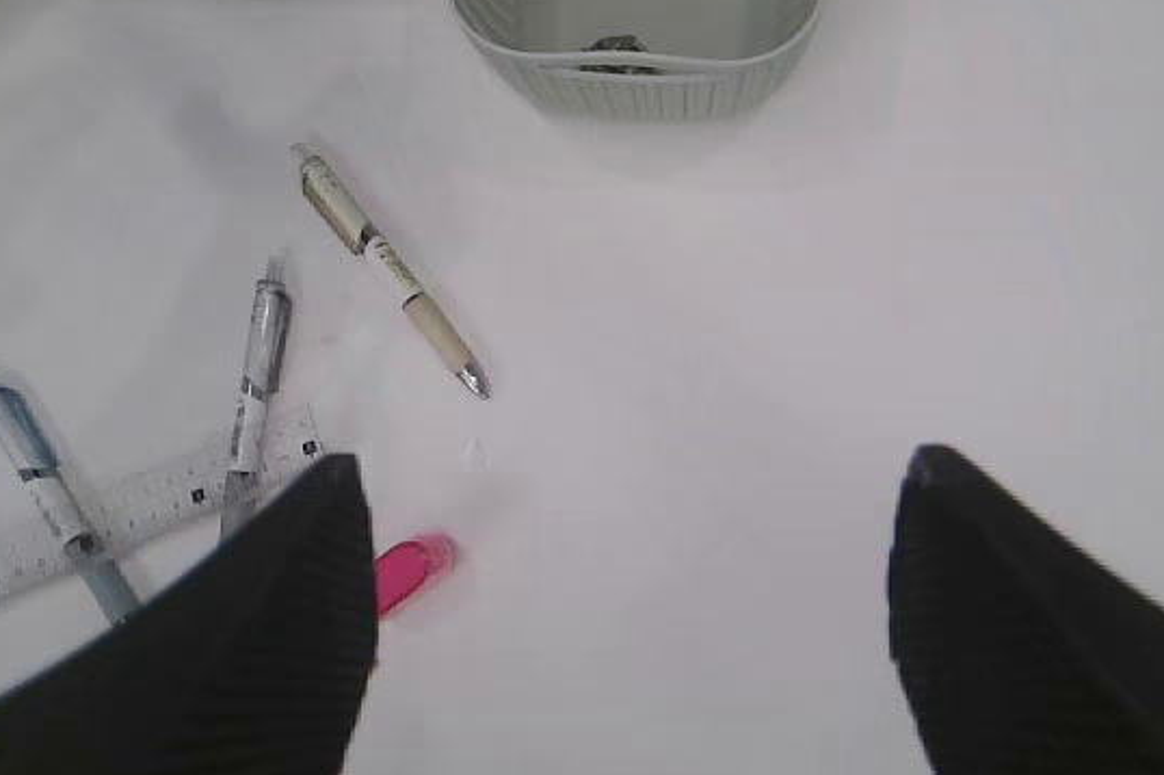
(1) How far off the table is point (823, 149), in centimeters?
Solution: ~0 cm
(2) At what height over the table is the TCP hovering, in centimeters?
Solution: ~34 cm
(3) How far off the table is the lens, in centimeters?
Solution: ~46 cm
